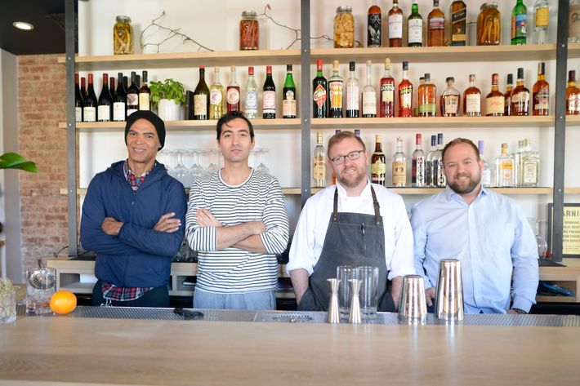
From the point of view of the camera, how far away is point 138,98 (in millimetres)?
2584

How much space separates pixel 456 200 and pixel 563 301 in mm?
825

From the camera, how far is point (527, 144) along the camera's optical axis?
2502 mm

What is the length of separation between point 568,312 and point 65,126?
280cm

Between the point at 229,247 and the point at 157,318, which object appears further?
the point at 229,247

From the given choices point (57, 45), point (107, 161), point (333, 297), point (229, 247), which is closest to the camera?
point (333, 297)

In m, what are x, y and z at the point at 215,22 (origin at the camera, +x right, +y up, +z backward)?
(-0.45, 1.02, -2.74)

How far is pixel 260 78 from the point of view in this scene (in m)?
2.71

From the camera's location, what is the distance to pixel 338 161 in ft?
6.24

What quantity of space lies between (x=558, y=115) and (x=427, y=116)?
0.64m

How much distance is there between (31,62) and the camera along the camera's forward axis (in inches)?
187

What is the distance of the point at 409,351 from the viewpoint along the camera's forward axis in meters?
0.99

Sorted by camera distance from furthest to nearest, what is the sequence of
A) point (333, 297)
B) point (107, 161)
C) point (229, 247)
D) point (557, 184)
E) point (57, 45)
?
point (57, 45) > point (107, 161) > point (557, 184) > point (229, 247) > point (333, 297)

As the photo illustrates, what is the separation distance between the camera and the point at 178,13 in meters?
2.77

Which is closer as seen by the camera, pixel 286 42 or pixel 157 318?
pixel 157 318

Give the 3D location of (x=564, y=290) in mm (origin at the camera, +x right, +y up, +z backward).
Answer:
(1341, -474, -2246)

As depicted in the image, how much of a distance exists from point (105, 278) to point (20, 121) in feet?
12.1

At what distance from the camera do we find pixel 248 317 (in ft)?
4.18

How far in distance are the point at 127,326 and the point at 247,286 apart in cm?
67

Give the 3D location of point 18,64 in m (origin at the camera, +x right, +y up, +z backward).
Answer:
(-2.82, 1.33, -4.78)

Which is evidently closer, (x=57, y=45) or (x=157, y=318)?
(x=157, y=318)

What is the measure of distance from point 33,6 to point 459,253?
127 inches

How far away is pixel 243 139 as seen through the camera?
1.88 m
